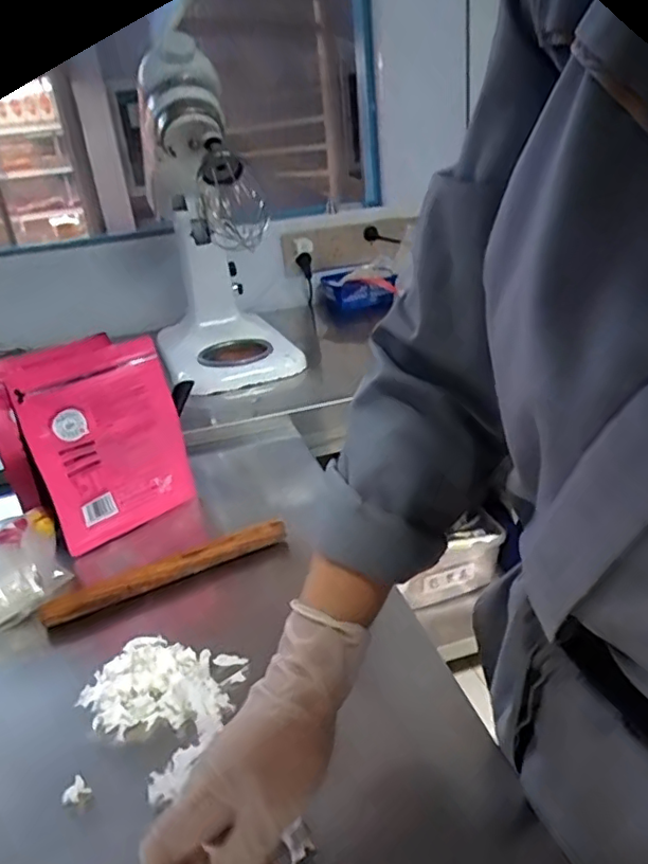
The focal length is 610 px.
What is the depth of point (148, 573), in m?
0.574
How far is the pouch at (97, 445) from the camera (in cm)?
65.3
